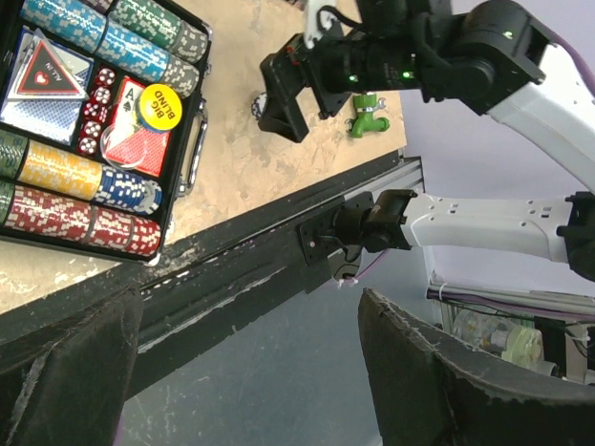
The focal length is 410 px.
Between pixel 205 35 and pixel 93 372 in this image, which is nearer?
pixel 93 372

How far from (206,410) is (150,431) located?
8.0 cm

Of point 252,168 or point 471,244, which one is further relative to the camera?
point 252,168

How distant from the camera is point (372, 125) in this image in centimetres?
76.0

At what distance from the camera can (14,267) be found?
38.0cm

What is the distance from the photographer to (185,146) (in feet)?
1.560

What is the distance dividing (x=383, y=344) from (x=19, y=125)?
0.386 meters

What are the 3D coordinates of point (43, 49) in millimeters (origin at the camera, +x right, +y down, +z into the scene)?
(-233, -159, 359)

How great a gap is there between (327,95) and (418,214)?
22.4 centimetres

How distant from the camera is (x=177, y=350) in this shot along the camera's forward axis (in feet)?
1.643

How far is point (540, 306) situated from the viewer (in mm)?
800

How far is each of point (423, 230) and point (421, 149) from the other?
0.376m

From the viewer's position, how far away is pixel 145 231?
1.403ft

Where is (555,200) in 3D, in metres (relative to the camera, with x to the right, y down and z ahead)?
(0.295, -0.026, 0.486)

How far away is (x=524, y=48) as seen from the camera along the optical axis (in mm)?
347

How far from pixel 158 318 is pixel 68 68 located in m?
0.289

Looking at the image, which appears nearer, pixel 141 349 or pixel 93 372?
pixel 93 372

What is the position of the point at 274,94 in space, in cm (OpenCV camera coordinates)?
(-2.5, -13.7, 43.7)

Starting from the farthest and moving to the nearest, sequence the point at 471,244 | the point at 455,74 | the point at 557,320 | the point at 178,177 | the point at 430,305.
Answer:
1. the point at 430,305
2. the point at 557,320
3. the point at 471,244
4. the point at 178,177
5. the point at 455,74

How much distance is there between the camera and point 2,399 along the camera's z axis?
0.064 m

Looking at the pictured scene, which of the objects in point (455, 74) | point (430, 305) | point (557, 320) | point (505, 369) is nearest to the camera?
point (505, 369)

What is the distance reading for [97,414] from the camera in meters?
0.103

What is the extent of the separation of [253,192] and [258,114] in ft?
0.365
